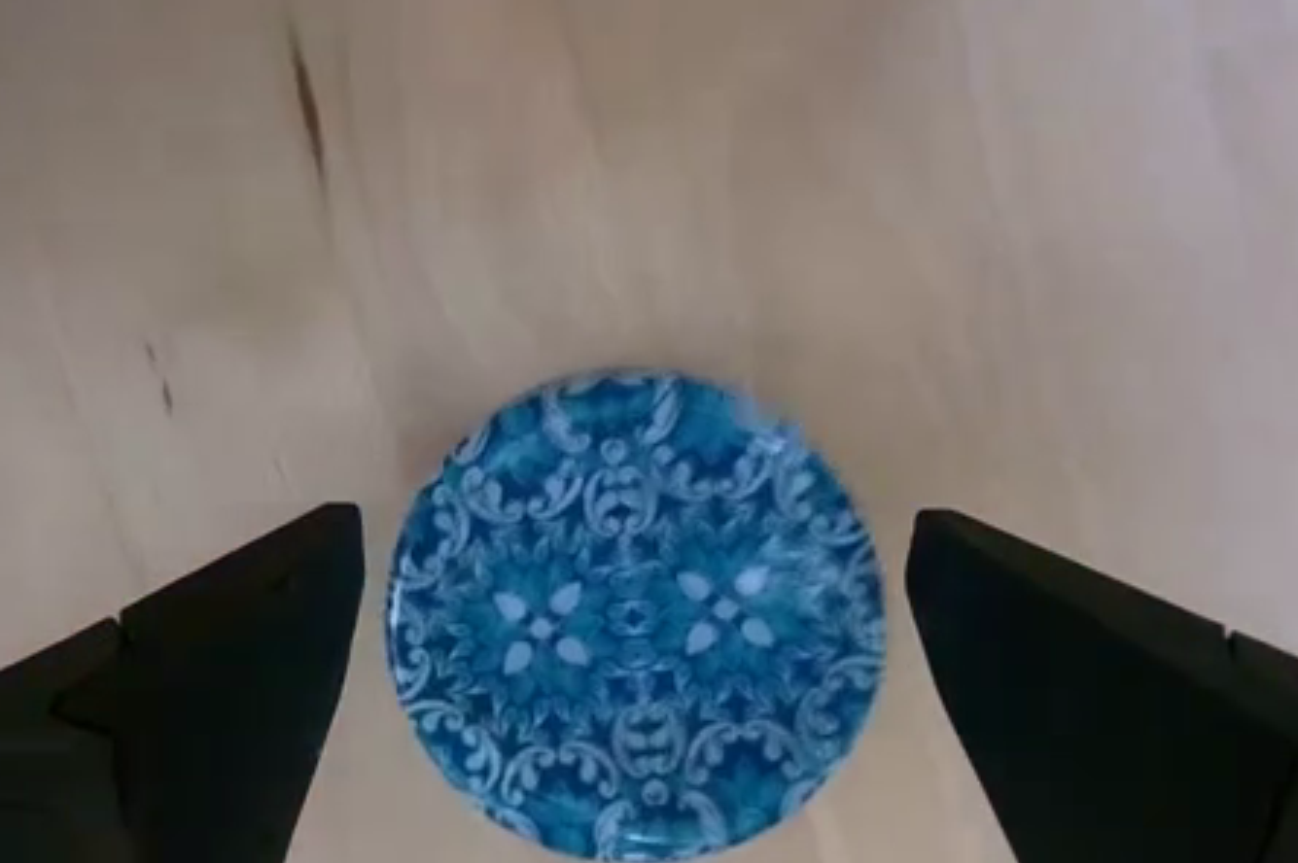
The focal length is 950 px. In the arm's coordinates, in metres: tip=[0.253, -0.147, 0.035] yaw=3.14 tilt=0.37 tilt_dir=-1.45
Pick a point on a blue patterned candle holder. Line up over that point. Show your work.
Blue patterned candle holder: pixel (631, 613)
Going straight down, the gripper lands at: (630, 541)
Offset right in the image ≈ 0.000 m
Offset up in the image ≈ -0.009 m
Image right, in the arm's axes = (cos(yaw), sin(yaw)) = (cos(3.14), sin(3.14)) = (-1.000, 0.002)
Image up, in the arm's axes = (-sin(yaw), cos(yaw)) = (-0.002, -1.000)
Move = offset right · image right + offset up · image up = 0.000 · (-1.000, 0.002) + (-0.009) · (-0.002, -1.000) = (0.000, 0.009) m
Goal = tip + move = (0.253, -0.147) + (0.000, 0.009) = (0.253, -0.138) m
Length of the move = √(0.000² + 0.009²) = 0.009 m
Already lined up (within 0.02 m)? 0.009 < 0.02, so yes
